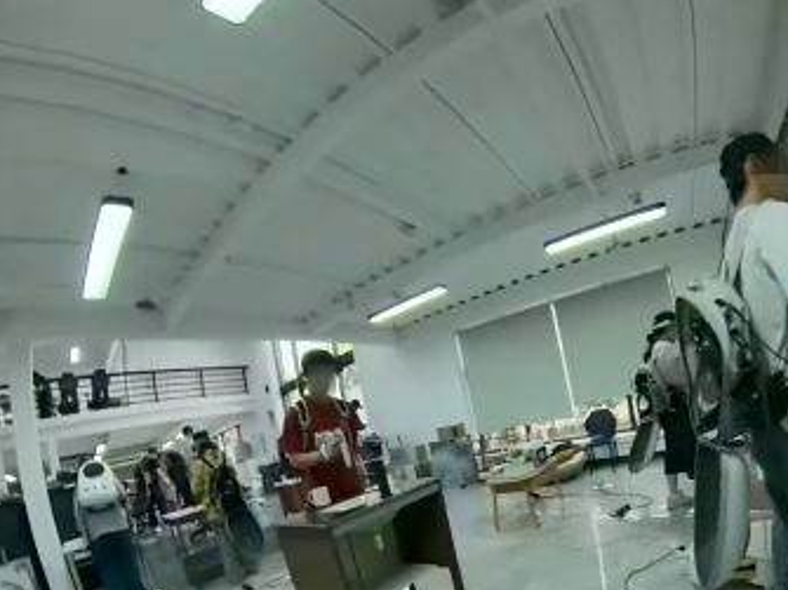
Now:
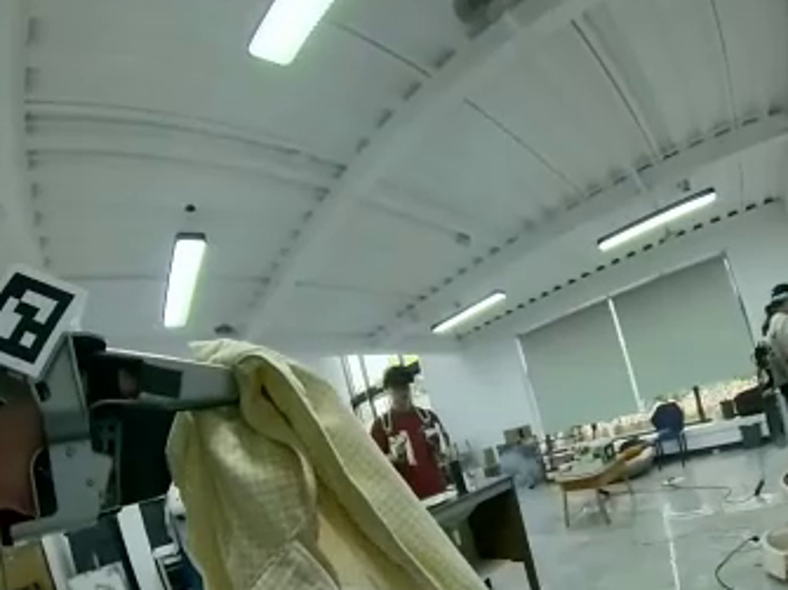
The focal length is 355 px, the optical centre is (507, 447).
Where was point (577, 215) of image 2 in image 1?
[526, 215]
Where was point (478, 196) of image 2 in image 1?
[427, 185]
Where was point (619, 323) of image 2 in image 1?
[559, 327]
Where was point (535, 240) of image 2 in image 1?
[481, 237]
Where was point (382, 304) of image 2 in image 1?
[317, 288]
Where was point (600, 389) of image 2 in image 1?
[537, 391]
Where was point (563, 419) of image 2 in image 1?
[498, 419]
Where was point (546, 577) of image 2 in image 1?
[473, 582]
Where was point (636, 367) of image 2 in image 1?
[572, 372]
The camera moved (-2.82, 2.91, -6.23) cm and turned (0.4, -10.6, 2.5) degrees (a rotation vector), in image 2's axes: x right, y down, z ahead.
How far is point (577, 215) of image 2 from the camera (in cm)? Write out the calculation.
In image 1: (526, 215)
Lens distortion: too large to triangulate
Depth by eye ≈ 282.5 cm
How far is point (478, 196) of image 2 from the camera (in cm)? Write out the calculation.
In image 1: (427, 185)
Lens distortion: too large to triangulate
Depth by eye ≈ 244.0 cm
